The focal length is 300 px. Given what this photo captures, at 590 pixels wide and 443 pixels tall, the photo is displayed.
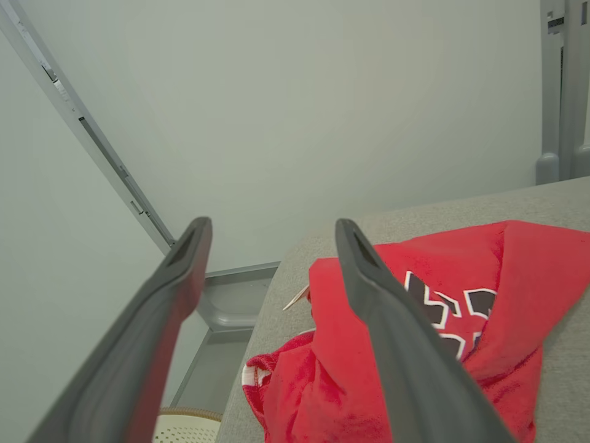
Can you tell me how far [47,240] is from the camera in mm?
463

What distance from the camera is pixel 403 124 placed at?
2.118ft

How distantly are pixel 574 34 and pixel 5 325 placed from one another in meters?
1.029

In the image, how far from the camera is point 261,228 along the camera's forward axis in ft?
2.896

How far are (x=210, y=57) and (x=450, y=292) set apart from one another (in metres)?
0.636

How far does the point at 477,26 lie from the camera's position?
1.730 ft

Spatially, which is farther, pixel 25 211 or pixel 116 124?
pixel 116 124

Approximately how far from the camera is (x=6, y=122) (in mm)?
421

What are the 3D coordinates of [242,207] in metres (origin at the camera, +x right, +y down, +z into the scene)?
(-0.149, -0.040, 0.848)

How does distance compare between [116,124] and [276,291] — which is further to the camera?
[116,124]

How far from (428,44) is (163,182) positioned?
723mm

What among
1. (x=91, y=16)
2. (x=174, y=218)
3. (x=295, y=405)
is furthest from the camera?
(x=174, y=218)

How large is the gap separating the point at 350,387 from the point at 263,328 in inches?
8.02

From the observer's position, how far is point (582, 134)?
1.971ft

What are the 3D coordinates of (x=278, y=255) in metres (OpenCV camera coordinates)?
(-0.052, 0.105, 0.932)

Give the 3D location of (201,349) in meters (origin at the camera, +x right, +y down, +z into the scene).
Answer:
(-0.247, 0.339, 0.779)

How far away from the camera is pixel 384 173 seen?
71.8 cm

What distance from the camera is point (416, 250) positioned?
0.298 meters

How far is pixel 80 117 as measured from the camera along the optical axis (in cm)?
74.8

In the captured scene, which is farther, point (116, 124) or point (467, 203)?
point (116, 124)

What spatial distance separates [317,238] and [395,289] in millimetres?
403

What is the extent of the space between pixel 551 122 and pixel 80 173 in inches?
35.58

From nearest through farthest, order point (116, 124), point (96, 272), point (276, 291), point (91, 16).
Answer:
1. point (276, 291)
2. point (96, 272)
3. point (91, 16)
4. point (116, 124)
